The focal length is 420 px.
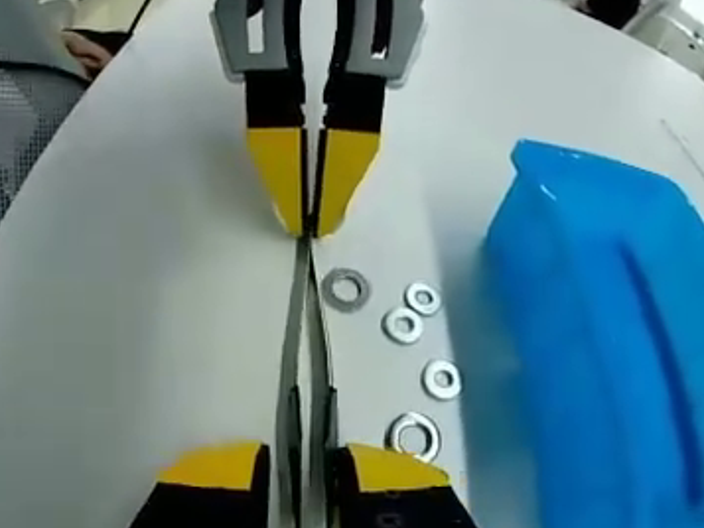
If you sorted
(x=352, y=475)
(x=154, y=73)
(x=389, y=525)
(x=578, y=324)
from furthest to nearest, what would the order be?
1. (x=154, y=73)
2. (x=578, y=324)
3. (x=352, y=475)
4. (x=389, y=525)

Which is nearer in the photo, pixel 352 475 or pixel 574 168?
pixel 352 475

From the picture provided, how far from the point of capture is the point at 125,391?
12.2cm

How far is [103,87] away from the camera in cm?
22.6

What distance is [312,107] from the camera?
23.8 cm

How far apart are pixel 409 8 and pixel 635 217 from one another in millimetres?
164

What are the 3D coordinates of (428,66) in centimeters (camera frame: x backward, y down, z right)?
(-30.6, -15.8, 6.5)

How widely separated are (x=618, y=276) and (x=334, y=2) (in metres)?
0.369

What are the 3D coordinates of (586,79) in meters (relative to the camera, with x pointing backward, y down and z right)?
(-0.383, -0.203, 0.269)

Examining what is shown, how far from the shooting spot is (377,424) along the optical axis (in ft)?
0.438

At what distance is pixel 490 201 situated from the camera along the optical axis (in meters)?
0.213

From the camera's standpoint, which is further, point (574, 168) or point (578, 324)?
point (574, 168)

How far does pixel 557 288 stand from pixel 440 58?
26.4cm

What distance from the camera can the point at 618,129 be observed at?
321mm

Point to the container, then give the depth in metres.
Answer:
(639, 349), 0.168 metres

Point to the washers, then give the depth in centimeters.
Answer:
(413, 436), 13.3 centimeters

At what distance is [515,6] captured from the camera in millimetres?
528

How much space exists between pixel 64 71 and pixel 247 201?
0.575 feet

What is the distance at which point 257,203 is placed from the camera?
18.3 cm
